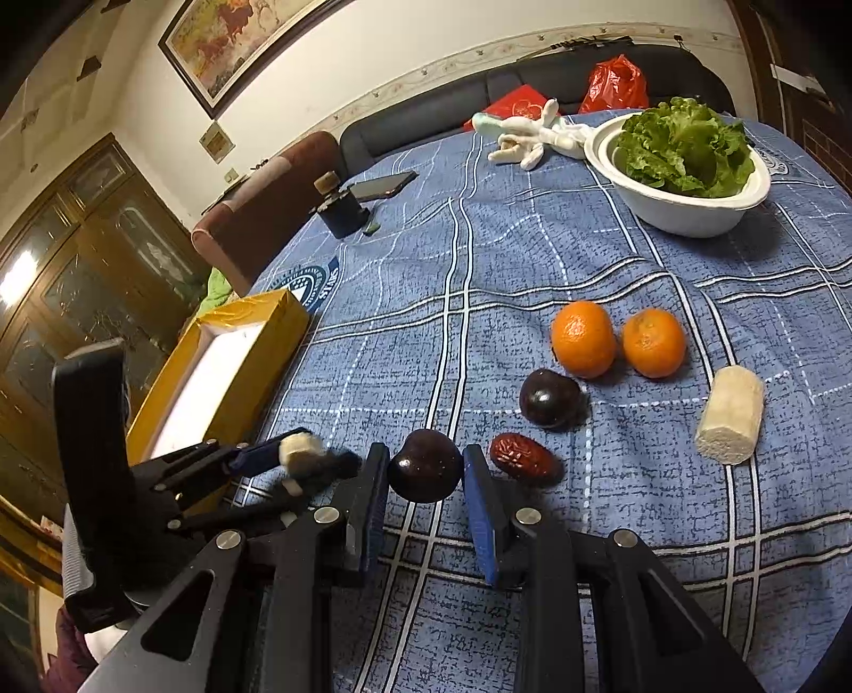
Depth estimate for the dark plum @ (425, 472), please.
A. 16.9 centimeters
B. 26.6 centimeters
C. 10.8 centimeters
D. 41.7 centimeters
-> C.
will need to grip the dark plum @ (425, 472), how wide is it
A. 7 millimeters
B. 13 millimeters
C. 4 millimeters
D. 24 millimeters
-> D.
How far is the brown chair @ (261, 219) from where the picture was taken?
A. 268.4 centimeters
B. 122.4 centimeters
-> B.
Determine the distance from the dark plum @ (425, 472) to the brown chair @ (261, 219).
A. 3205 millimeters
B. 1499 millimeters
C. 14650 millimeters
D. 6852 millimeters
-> B.
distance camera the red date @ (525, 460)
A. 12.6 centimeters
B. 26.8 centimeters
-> A.
